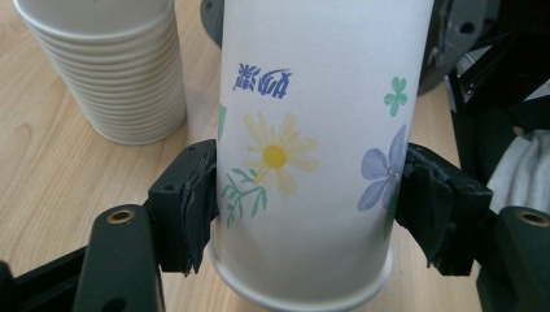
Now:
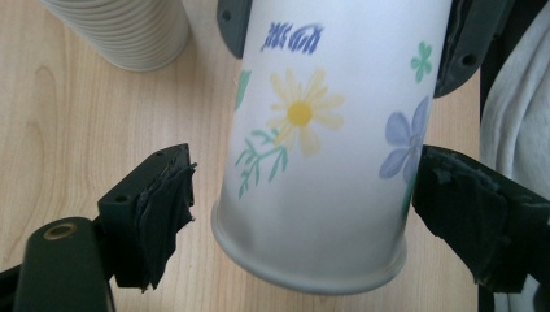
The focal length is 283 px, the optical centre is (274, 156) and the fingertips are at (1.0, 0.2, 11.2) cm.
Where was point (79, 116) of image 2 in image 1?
[40, 178]
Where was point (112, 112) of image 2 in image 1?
[78, 179]
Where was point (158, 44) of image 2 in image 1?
[150, 118]
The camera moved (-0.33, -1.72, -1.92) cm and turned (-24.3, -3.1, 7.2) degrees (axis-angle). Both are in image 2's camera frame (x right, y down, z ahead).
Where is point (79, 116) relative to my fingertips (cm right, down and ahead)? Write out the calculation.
Same point in image 1: (40, 178)
Lens distortion: small
Without the rotation = (40, 178) rotated by (24.3, 3.1, -7.2) degrees = (54, 85)
Parallax in y = 85 − 116 = -31 px
Pixels from centre = 85 − 156 = -71 px
Depth = (focal length × move down − pixels from centre × move ahead) / parallax = (283 × (-1.72) − (-71) × (-1.92)) / (-31) = (-486.76 − 136.32) / (-31) = -623.08 / (-31) = 20.1 cm
Right of the camera ≈ -14.0 cm
Down from the camera ≈ -2.9 cm
From the fingertips = (right, down, depth) − fingertips = (-14.0, -2.9, 20.1) − (1.0, 0.2, 11.2) = (-15.0, -3.1, 8.9) cm
Would the fingertips close on that exact spot? no
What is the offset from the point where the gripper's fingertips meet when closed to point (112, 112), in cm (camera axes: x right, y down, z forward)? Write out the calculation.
Same point in image 1: (78, 179)
Lens distortion: small
Without the rotation = (78, 179) rotated by (24.3, 3.1, -7.2) degrees = (90, 81)
Parallax in y = 81 − 112 = -31 px
Pixels from centre = 81 − 156 = -75 px
Depth = (focal length × move down − pixels from centre × move ahead) / parallax = (283 × (-1.72) − (-75) × (-1.92)) / (-31) = (-486.76 − 144) / (-31) = -630.76 / (-31) = 20.3 cm
Right of the camera = (x − centre x) × depth / focal length = (112 − 274) × 20.3 / 283 = -11.6 cm
Down from the camera = (y − centre y) × depth / focal length = (112 − 156) × 20.3 / 283 = -3.2 cm
From the fingertips = (right, down, depth) − fingertips = (-11.6, -3.2, 20.3) − (1.0, 0.2, 11.2) = (-12.6, -3.4, 9.1) cm
Would the fingertips close on that exact spot? no
